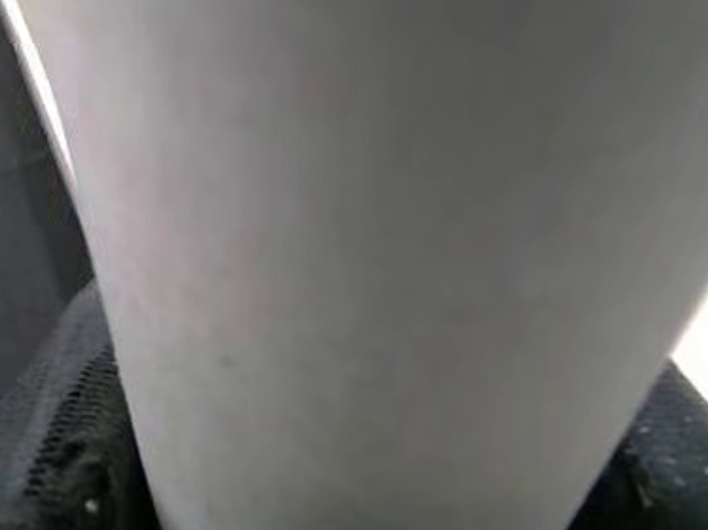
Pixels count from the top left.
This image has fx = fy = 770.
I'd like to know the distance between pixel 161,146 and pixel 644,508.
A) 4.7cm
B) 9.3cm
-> A)
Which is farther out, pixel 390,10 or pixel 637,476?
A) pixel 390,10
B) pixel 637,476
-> B)
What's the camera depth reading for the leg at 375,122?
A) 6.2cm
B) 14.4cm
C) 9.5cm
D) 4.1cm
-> D)
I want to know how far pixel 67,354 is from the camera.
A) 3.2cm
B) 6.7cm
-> B)
